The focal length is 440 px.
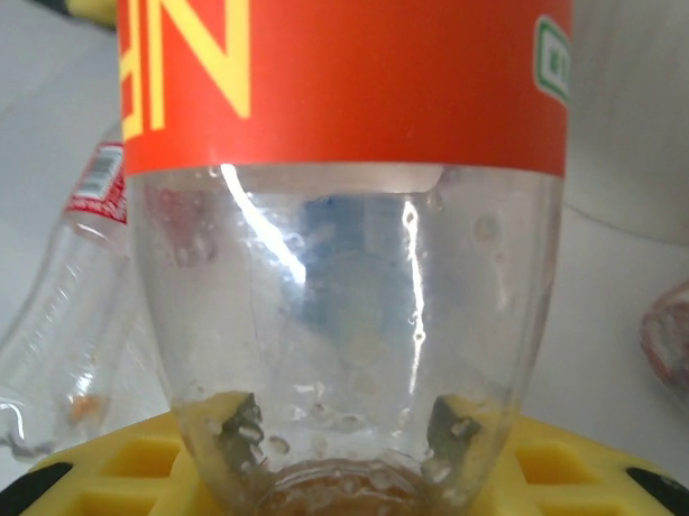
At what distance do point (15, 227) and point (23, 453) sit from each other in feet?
0.55

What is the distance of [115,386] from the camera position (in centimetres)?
24.3

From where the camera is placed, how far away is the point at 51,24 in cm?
43.9

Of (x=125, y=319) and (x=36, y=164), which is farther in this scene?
(x=36, y=164)

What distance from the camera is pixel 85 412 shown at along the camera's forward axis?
239mm

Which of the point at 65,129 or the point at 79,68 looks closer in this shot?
the point at 65,129

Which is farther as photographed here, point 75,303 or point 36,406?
point 75,303

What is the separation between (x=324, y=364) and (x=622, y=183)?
7.42 inches

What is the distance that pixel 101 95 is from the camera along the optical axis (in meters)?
0.37

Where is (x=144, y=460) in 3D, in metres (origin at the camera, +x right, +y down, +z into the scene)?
(-0.033, 0.033, 0.071)

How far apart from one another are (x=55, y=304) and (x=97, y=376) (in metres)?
0.07

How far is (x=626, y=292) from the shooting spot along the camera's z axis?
0.21 meters

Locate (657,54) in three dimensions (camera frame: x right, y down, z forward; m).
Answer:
(0.096, -0.063, 0.135)

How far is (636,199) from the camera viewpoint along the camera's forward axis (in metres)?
0.19

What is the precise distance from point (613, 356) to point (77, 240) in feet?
1.07

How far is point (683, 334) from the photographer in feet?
0.52

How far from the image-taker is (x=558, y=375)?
0.653 feet
